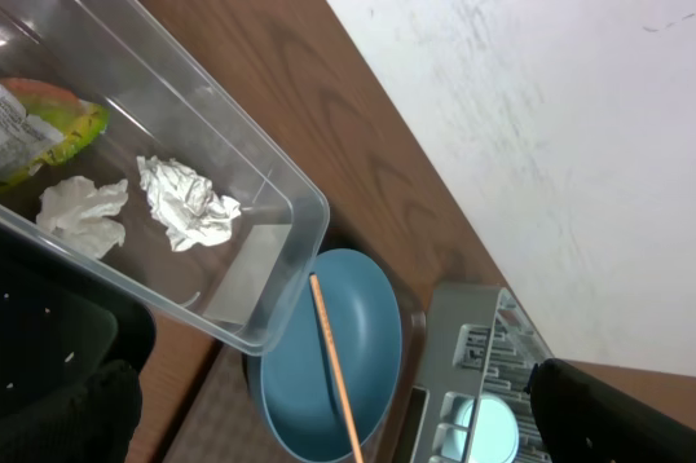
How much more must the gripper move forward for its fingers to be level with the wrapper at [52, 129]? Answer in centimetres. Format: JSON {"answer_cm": 18.1}
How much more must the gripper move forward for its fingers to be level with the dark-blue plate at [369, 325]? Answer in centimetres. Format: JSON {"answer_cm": 32.6}
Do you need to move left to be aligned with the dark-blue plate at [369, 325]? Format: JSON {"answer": false}
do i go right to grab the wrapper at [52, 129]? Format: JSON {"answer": false}
